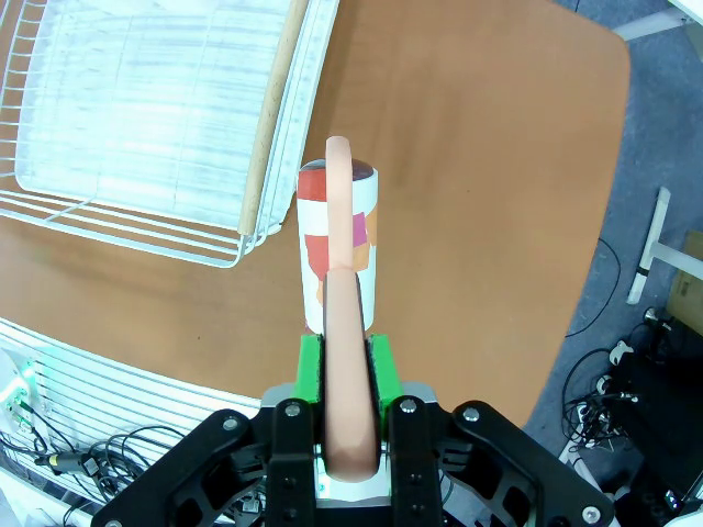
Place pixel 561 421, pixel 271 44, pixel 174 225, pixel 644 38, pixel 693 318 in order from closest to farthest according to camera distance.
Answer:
pixel 271 44 → pixel 174 225 → pixel 644 38 → pixel 693 318 → pixel 561 421

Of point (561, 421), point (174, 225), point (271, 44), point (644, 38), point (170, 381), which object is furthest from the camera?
point (561, 421)

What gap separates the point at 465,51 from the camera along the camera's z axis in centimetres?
39.0

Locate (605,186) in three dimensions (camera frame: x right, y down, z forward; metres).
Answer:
(0.320, -0.109, 0.425)

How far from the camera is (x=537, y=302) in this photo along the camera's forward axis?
0.466 meters

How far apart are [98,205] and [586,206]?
2.039 feet

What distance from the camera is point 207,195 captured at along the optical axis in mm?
438

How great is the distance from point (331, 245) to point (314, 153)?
0.270 meters

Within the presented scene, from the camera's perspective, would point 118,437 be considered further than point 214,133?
Yes

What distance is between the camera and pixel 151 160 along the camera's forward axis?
16.78 inches

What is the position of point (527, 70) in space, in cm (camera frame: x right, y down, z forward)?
(20.5, -23.5, 39.2)

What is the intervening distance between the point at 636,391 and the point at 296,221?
59.82 inches

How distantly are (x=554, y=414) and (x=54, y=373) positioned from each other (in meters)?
1.700

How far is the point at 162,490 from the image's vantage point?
0.258 feet

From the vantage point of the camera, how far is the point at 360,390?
124 mm

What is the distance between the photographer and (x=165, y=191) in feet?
1.431

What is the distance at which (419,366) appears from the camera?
49.2 centimetres

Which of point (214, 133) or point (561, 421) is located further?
point (561, 421)

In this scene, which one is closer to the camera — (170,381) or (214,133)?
(214,133)

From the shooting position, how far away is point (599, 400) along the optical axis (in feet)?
4.756

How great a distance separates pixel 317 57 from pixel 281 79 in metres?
0.138

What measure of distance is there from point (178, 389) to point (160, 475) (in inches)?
23.51

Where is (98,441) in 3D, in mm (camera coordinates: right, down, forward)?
(-519, 346, 647)
